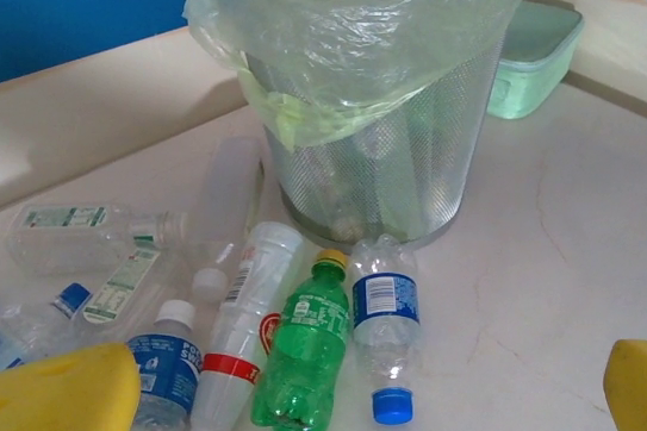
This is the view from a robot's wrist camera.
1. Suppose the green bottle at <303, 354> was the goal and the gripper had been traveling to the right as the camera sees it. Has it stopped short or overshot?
overshot
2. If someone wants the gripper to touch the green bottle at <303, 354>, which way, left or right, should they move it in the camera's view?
left
